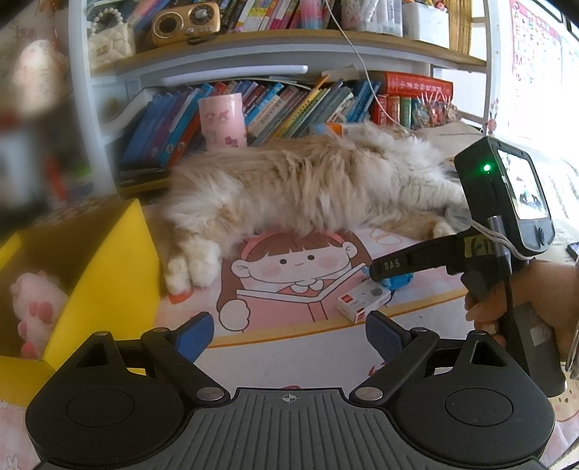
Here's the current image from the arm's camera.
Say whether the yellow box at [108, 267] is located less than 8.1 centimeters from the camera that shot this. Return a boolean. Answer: false
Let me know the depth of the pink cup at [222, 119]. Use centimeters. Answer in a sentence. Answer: It's 45 centimeters away.
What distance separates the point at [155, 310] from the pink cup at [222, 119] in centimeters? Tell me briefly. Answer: approx 36 centimeters
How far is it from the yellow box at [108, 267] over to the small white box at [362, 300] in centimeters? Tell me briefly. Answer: Roughly 24 centimeters.
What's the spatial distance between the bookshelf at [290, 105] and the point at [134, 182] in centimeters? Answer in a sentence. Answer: It's about 38 centimeters.
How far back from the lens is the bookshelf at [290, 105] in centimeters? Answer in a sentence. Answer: The depth is 52 centimeters.
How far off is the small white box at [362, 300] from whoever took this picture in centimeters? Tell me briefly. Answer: Somewhere near 26 centimeters.
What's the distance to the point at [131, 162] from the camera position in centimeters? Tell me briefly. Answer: 51 centimeters from the camera.
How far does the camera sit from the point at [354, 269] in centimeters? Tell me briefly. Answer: About 32 centimeters.
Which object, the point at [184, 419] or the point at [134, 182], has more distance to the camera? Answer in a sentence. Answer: The point at [134, 182] is more distant.
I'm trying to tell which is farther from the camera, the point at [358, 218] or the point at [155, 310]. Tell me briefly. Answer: The point at [358, 218], by depth.
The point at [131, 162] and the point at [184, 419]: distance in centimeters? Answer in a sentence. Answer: They're about 62 centimeters apart.
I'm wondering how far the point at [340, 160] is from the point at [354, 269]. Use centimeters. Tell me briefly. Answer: Roughly 16 centimeters in a straight line.
